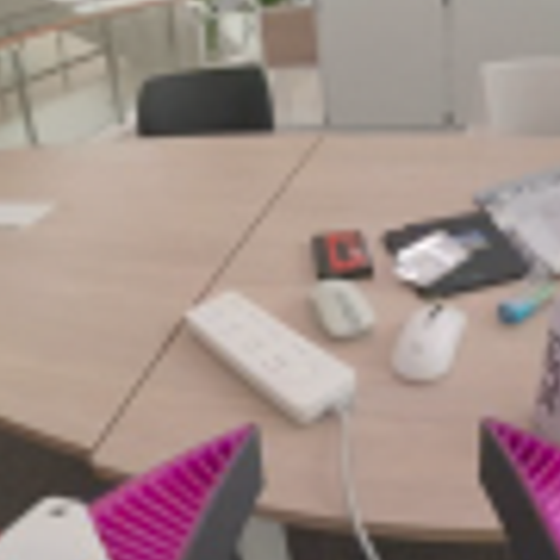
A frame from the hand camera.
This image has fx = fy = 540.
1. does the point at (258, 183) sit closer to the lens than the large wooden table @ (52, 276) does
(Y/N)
N
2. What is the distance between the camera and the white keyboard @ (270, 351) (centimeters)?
58.5 centimeters
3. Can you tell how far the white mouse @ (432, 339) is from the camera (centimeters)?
55.4 centimeters
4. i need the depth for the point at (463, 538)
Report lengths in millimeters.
391 millimeters
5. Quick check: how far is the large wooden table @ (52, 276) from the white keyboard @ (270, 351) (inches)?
18.3 inches
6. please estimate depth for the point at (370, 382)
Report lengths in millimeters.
559 millimeters
